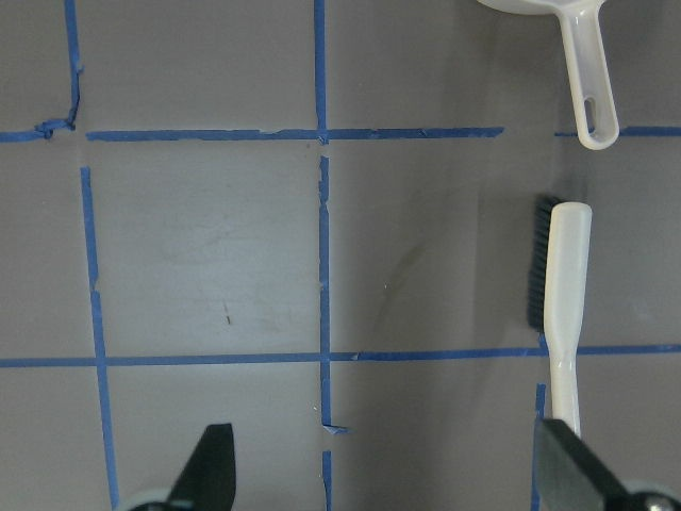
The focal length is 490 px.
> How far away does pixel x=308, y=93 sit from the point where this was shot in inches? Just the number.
18.3
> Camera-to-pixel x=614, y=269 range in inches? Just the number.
20.1
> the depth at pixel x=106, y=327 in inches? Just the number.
20.0
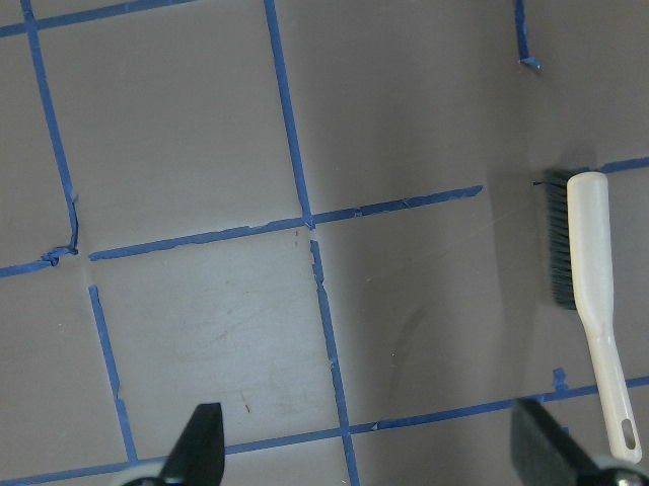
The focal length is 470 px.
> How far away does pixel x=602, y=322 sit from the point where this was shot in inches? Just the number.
18.3
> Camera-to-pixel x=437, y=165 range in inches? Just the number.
19.3
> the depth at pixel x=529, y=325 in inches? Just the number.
20.1
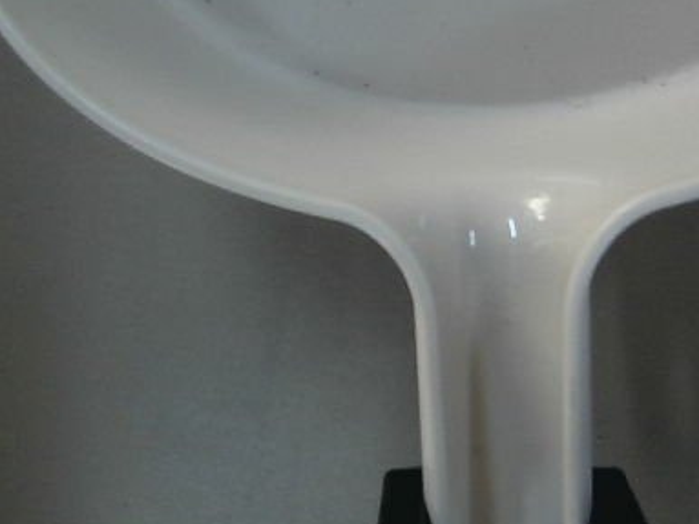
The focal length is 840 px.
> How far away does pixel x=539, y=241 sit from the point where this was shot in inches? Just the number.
5.7
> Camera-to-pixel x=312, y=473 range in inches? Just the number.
9.2
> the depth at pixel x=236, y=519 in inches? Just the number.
9.5
